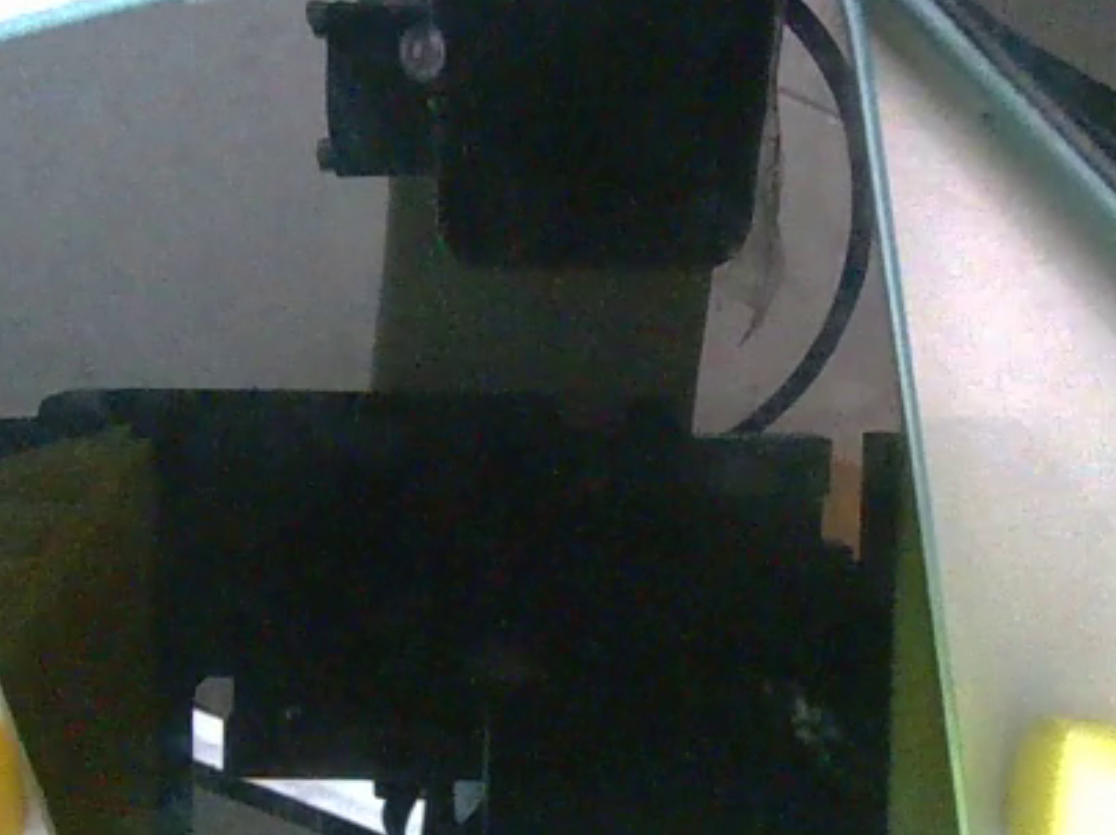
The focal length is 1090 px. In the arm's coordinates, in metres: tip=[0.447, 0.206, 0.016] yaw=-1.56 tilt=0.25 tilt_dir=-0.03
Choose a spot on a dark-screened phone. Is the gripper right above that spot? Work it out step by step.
Dark-screened phone: pixel (453, 475)
Going straight down, the gripper lands at: (514, 775)
Gap right in the picture ≈ -0.005 m
Gap up in the picture ≈ 0.027 m
Picture right, in the arm's axes = (cos(yaw), sin(yaw)) = (cos(-1.56), sin(-1.56)) = (0.011, -1.000)
Picture up, in the arm's axes = (-sin(yaw), cos(yaw)) = (1.000, 0.011)
Move = gap right · picture right + gap up · picture up = -0.005 · (0.011, -1.000) + 0.027 · (1.000, 0.011) = (0.027, 0.005) m
New position = tip + move = (0.447, 0.206) + (0.027, 0.005) = (0.474, 0.211) m
Distance to move = √(0.027² + 0.005²) = 0.027 m
Lined up (within 0.02 m)? 0.027 ≥ 0.02, so no
